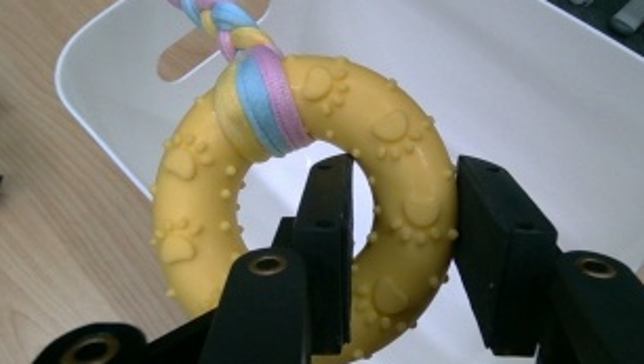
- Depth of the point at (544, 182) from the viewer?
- approx. 27.1 centimeters
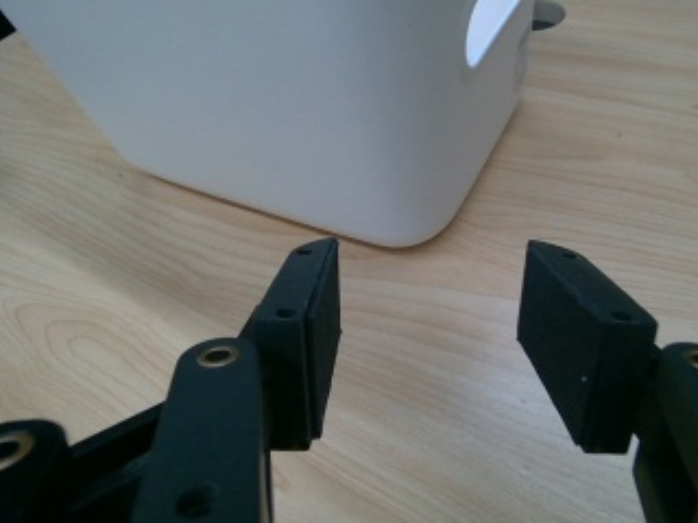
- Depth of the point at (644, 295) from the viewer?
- approx. 20.7 centimeters
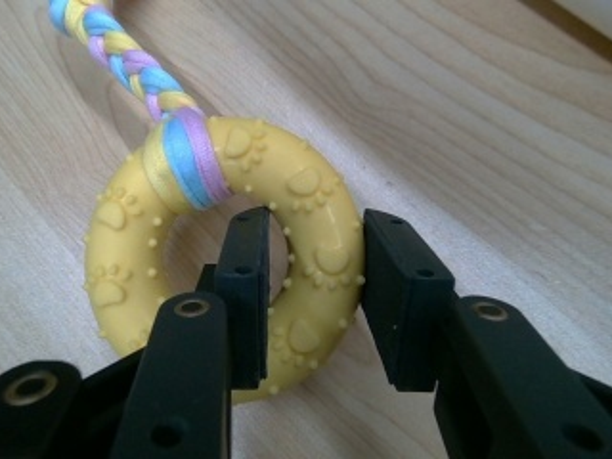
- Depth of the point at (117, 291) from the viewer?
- approx. 8.9 centimeters
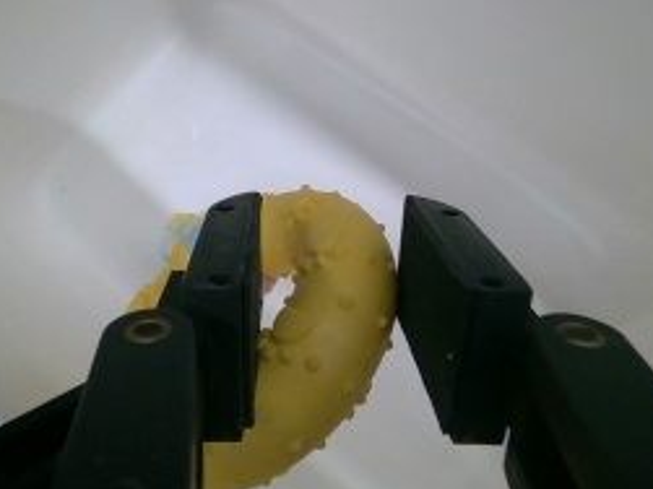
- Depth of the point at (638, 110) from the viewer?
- approx. 19.4 centimeters
